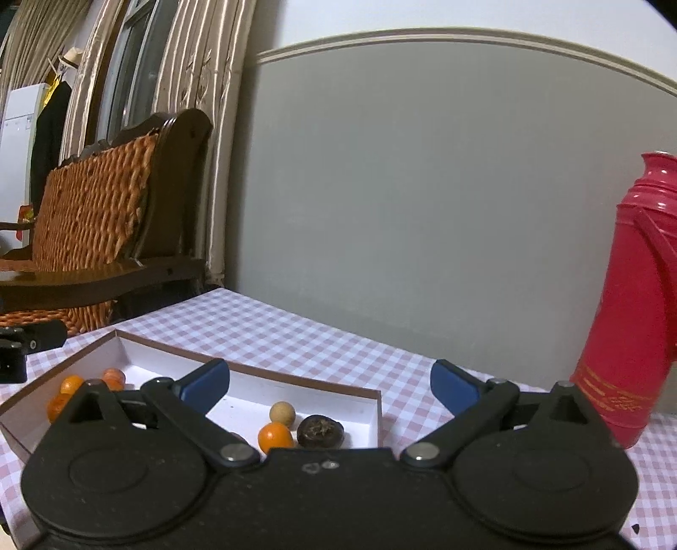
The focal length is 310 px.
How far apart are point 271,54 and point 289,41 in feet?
0.184

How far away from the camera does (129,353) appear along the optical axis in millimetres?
331

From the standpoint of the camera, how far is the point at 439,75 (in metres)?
0.415

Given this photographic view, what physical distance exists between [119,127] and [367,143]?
1.759 meters

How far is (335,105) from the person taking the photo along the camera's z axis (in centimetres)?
51.9

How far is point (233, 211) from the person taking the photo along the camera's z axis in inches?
27.28

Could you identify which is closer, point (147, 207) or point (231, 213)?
point (147, 207)

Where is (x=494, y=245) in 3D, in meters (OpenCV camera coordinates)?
(0.245, -0.064, 0.433)

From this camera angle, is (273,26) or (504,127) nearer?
(504,127)

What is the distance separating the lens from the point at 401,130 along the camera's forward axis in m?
0.471

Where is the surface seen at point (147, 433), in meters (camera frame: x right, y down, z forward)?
(-0.041, 0.032, 0.055)

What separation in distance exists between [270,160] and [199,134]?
0.177m

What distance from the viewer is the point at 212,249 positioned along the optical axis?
0.663 m

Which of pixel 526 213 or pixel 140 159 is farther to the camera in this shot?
pixel 140 159

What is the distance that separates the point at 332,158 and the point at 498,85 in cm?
32.4

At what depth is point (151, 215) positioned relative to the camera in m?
0.558

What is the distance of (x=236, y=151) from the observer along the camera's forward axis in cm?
65.8

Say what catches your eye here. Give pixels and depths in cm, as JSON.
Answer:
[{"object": "dark wrinkled fruit", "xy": [319, 430], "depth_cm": 26.1}, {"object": "tan ball fruit", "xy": [282, 413], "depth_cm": 28.3}]
